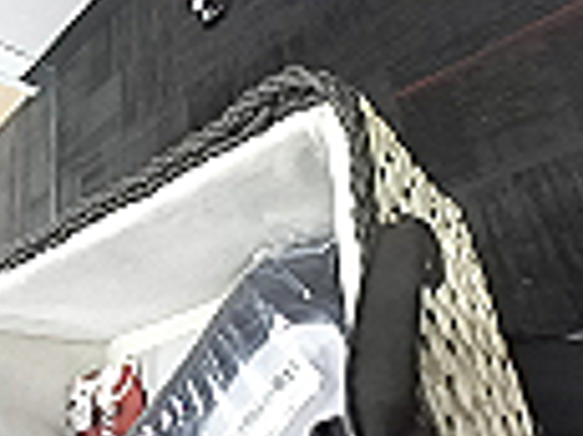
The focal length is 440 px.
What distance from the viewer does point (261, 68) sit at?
1.199 m

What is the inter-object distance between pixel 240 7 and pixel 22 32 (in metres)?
1.100

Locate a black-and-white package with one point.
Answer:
[240,377]

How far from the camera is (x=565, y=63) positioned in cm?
74.8

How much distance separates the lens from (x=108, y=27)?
179.2cm

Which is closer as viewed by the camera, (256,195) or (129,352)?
(256,195)

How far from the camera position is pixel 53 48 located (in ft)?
6.263

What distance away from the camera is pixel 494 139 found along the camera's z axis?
0.796 m

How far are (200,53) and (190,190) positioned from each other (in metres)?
1.259

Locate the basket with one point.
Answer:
[443, 316]

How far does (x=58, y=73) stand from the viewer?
6.673ft

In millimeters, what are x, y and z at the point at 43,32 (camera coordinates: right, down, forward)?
(-1028, -767, 1829)

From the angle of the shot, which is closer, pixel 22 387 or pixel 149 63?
pixel 22 387

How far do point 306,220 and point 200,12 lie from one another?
1.243 metres

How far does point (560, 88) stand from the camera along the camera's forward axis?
74.5 cm

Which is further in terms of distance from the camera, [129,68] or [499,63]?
[129,68]

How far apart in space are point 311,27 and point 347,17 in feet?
0.339

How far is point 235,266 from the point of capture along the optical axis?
310mm

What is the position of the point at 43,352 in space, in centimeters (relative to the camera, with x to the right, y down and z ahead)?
(-21.7, 11.8, 38.1)
